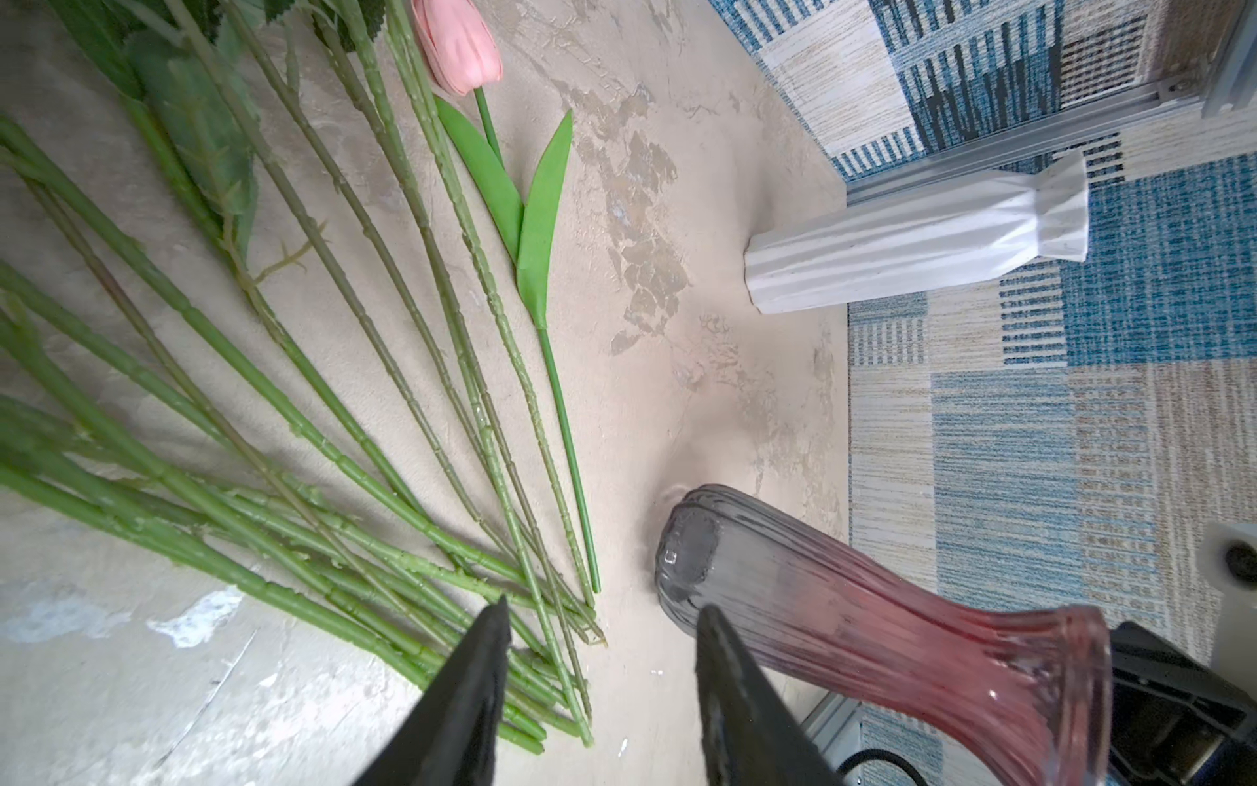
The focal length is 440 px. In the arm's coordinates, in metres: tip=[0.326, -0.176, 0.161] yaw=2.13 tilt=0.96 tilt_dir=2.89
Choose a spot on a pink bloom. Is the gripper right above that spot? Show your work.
Pink bloom: at (460, 50)
Going straight down, the gripper lands at: (389, 542)
Gap right in the picture: about 0.011 m
Gap up in the picture: about 0.206 m
Picture right, in the arm's axes = (cos(yaw), sin(yaw)) = (cos(2.13), sin(2.13)) = (-0.531, 0.848)
Picture up, in the arm's axes = (-sin(yaw), cos(yaw)) = (-0.848, -0.531)
Move = gap right * picture right + gap up * picture up = 0.011 * (-0.531, 0.848) + 0.206 * (-0.848, -0.531) = (-0.181, -0.100) m
Target = tip + move = (0.326, -0.176) + (-0.181, -0.100) = (0.145, -0.276) m
Length of the move = sqrt((-0.181)^2 + (-0.100)^2) = 0.207 m
Lined up (within 0.02 m)? 0.207 >= 0.02, so no
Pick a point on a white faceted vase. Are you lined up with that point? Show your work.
White faceted vase: at (949, 233)
Going straight down, the gripper lands at: (389, 542)
Gap right in the picture: about 0.341 m
Gap up in the picture: about 0.187 m
Picture right, in the arm's axes = (cos(yaw), sin(yaw)) = (cos(2.13), sin(2.13)) = (-0.531, 0.848)
Picture up, in the arm's axes = (-sin(yaw), cos(yaw)) = (-0.848, -0.531)
Move = gap right * picture right + gap up * picture up = 0.341 * (-0.531, 0.848) + 0.187 * (-0.848, -0.531) = (-0.340, 0.190) m
Target = tip + move = (0.326, -0.176) + (-0.340, 0.190) = (-0.014, 0.014) m
Length of the move = sqrt((-0.340)^2 + 0.190^2) = 0.389 m
Lined up (within 0.02 m)? 0.389 >= 0.02, so no
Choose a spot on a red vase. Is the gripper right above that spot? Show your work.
Red vase: at (1001, 678)
Going straight down, the gripper lands at: (389, 542)
Gap right in the picture: about 0.223 m
Gap up in the picture: about -0.068 m
Picture right, in the arm's axes = (cos(yaw), sin(yaw)) = (cos(2.13), sin(2.13)) = (-0.531, 0.848)
Picture up, in the arm's axes = (-sin(yaw), cos(yaw)) = (-0.848, -0.531)
Move = gap right * picture right + gap up * picture up = 0.223 * (-0.531, 0.848) + (-0.068) * (-0.848, -0.531) = (-0.061, 0.225) m
Target = tip + move = (0.326, -0.176) + (-0.061, 0.225) = (0.265, 0.049) m
Length of the move = sqrt((-0.061)^2 + 0.225^2) = 0.233 m
Lined up (within 0.02 m)? 0.233 >= 0.02, so no
